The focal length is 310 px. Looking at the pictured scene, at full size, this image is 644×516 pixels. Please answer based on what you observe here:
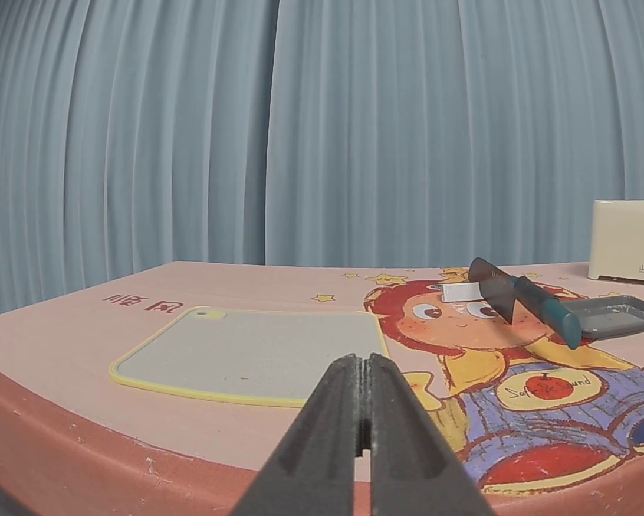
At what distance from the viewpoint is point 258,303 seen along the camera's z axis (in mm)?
457

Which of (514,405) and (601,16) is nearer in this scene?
(514,405)

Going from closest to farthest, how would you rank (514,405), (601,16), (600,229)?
(514,405) < (600,229) < (601,16)

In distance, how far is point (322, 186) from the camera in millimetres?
1141

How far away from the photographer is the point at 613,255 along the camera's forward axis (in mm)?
433

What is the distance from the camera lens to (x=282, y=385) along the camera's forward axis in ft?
0.812

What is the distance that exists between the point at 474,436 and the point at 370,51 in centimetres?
126.6

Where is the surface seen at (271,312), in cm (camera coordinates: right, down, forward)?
(-6.8, 7.5, 41.9)

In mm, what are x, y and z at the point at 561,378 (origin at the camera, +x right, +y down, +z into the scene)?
(199, 111, 211)

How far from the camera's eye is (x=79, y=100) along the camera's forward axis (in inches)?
50.05

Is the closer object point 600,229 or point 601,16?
point 600,229

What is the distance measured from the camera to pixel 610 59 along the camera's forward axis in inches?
33.28

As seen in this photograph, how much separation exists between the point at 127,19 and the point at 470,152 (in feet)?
5.922

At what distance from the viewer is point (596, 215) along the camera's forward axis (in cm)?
45.1

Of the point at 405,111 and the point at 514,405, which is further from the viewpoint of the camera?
the point at 405,111

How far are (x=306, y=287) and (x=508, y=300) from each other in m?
0.331

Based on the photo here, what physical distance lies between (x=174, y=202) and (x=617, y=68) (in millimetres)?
2139

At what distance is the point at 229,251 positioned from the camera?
1.254m

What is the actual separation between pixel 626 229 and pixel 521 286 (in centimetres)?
36.9

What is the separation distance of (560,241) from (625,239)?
0.772 m

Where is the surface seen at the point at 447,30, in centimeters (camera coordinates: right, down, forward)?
(50.7, -92.1, 97.2)

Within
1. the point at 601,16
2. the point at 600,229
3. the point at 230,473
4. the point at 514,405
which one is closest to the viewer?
the point at 230,473

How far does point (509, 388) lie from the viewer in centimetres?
21.5
